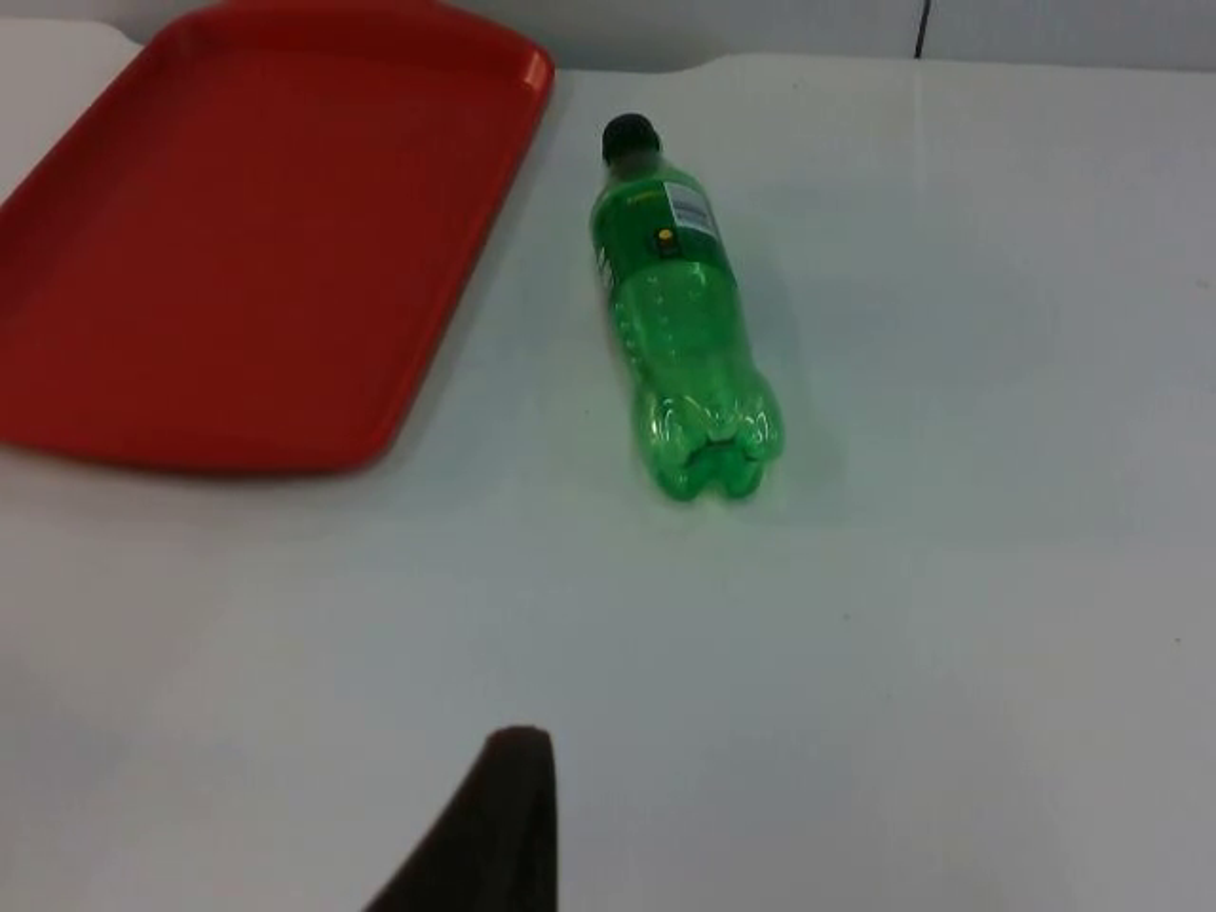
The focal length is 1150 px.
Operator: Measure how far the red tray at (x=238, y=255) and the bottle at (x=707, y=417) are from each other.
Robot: 0.286 m
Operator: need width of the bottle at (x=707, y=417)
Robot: 0.056 m
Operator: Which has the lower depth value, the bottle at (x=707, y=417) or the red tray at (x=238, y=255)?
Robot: the bottle
